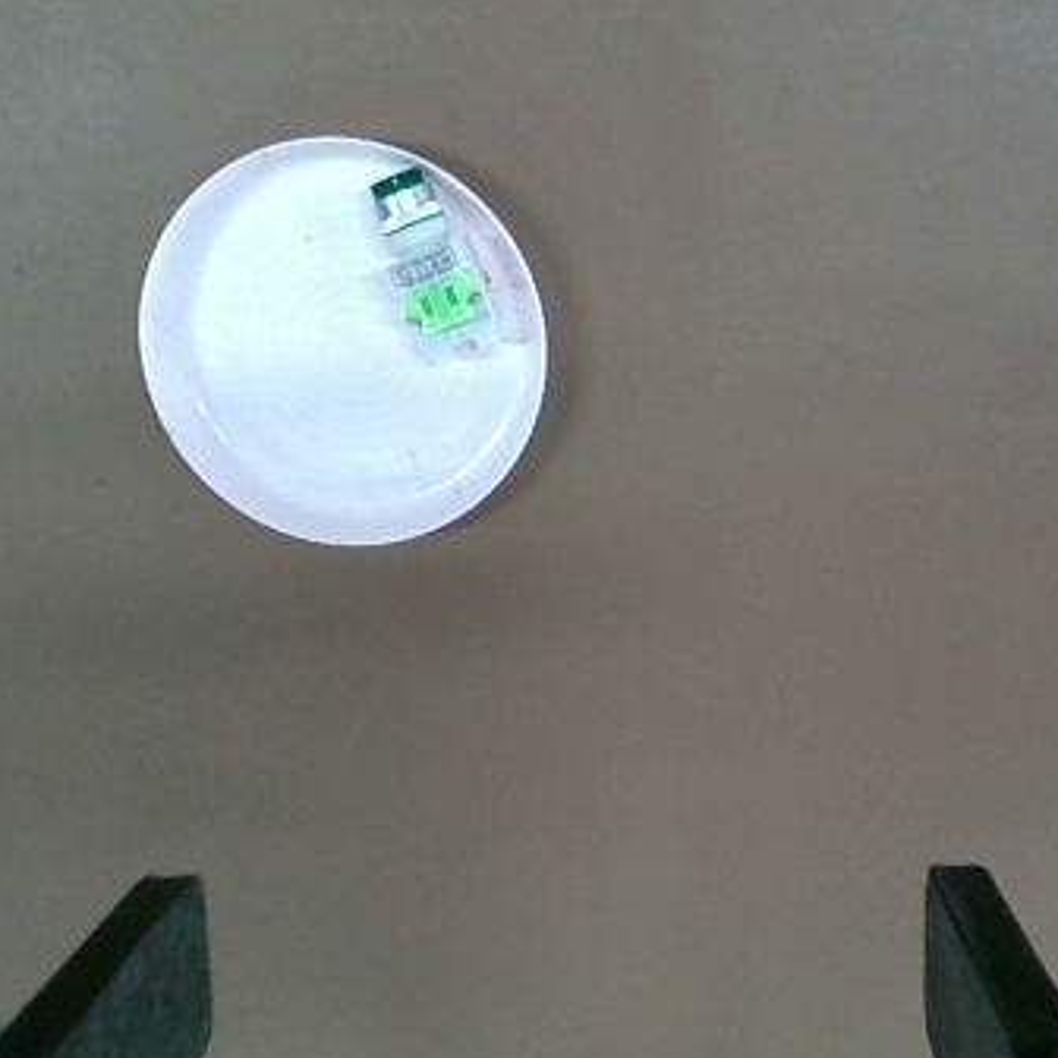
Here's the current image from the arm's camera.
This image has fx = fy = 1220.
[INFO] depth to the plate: 0.57 m
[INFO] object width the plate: 0.19 m
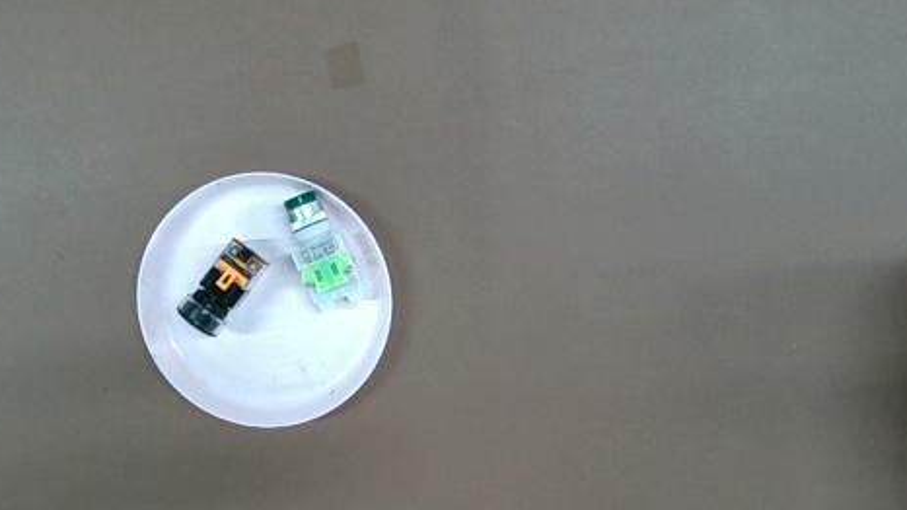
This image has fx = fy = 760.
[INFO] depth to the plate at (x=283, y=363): 0.56 m
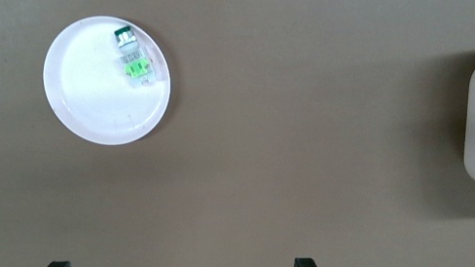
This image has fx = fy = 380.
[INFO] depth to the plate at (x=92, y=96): 0.56 m
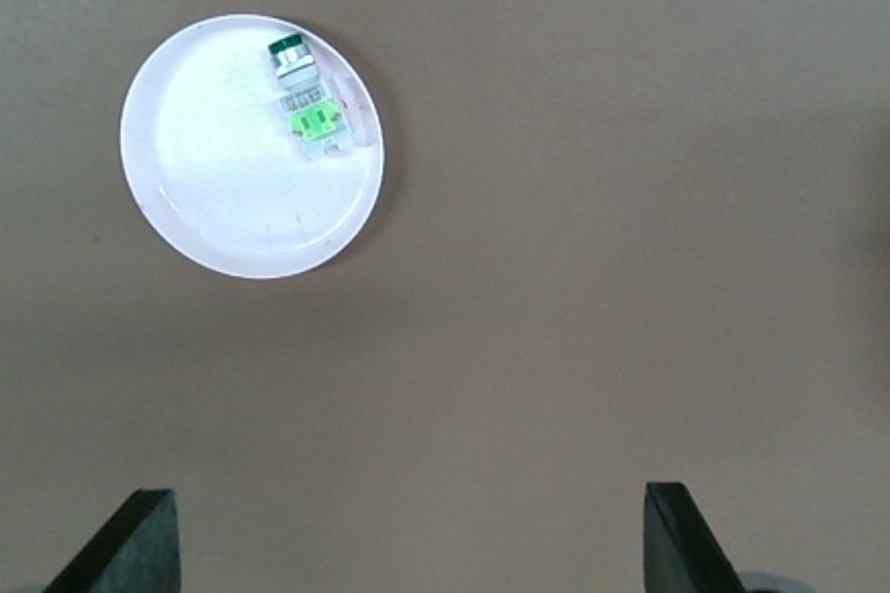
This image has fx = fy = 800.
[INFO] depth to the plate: 0.57 m
